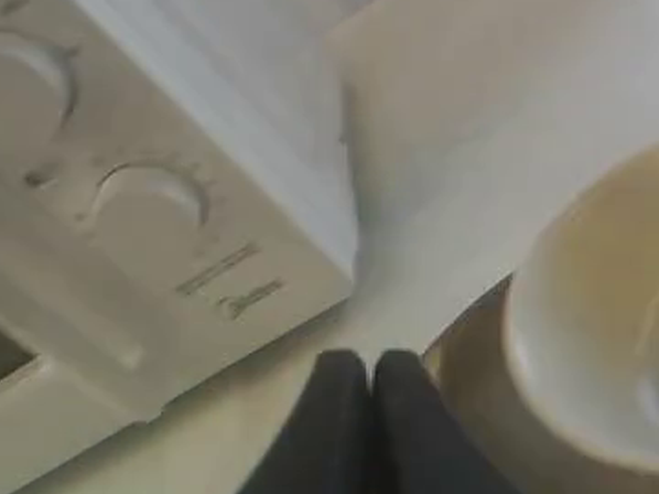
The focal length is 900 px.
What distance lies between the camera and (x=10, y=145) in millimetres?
354

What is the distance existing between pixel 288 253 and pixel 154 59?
10.3 centimetres

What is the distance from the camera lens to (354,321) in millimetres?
434

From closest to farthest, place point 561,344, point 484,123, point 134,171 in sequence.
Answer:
point 561,344, point 134,171, point 484,123

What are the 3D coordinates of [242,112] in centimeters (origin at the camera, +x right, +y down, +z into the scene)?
(-3.8, -5.9, 39.5)

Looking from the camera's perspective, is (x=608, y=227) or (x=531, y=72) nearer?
(x=608, y=227)

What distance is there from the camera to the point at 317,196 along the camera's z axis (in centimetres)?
41.8

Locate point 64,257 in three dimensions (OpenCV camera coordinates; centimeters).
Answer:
(-11.2, 0.4, 38.7)

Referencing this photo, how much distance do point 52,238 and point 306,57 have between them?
0.212 meters

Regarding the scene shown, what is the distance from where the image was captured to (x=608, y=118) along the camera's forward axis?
417mm

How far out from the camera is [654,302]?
0.292 metres

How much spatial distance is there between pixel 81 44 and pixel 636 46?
10.65 inches

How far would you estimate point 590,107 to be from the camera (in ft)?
1.419

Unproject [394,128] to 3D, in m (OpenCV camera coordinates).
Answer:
(0.040, -0.072, 0.546)

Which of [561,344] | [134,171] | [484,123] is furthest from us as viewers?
[484,123]

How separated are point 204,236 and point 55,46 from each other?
0.330 ft

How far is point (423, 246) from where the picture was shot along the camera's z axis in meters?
0.441

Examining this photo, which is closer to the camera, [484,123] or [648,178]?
[648,178]

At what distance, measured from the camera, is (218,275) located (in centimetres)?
40.3

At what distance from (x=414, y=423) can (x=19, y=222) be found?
1.014ft

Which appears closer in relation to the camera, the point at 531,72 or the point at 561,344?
the point at 561,344

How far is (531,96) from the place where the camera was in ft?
1.554

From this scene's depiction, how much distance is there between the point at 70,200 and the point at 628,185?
0.219 m
